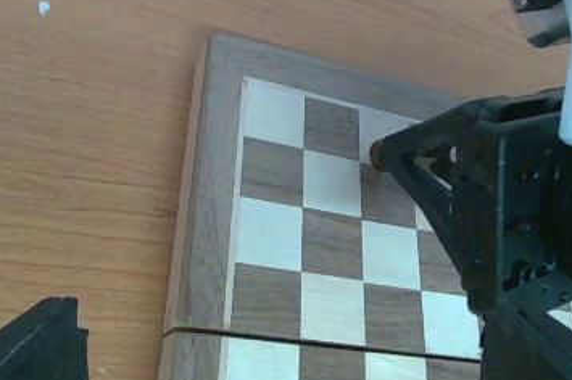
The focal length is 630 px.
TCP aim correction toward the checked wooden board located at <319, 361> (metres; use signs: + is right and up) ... [0.01, -0.13]
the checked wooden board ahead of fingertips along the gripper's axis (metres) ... 0.12
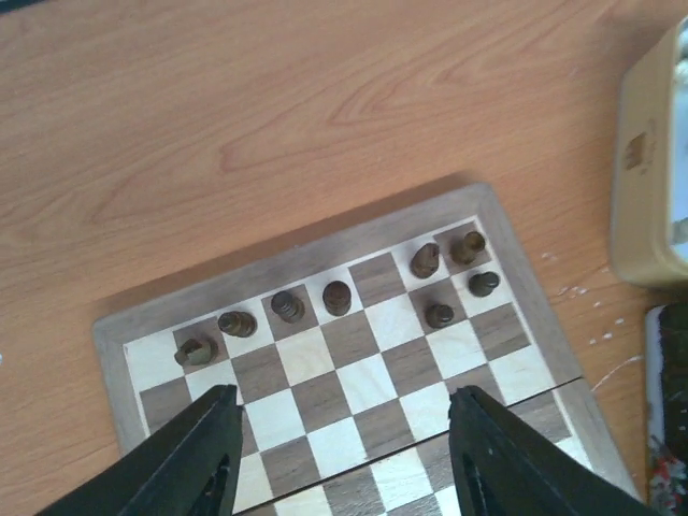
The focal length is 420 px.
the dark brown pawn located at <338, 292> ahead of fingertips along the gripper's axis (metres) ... 0.13
